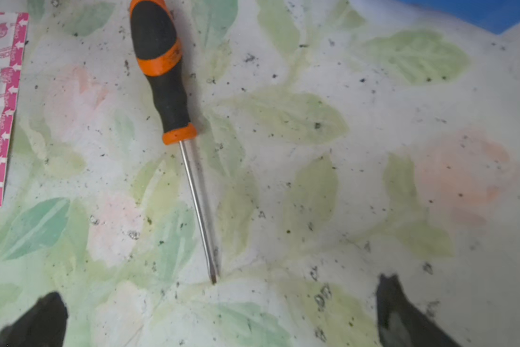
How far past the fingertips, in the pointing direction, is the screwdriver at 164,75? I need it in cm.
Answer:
around 10.1 cm
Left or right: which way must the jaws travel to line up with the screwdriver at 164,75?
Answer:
left
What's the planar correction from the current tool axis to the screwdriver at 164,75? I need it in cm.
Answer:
left by 2.8 cm; up by 3.4 cm
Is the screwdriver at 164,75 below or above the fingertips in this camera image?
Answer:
above
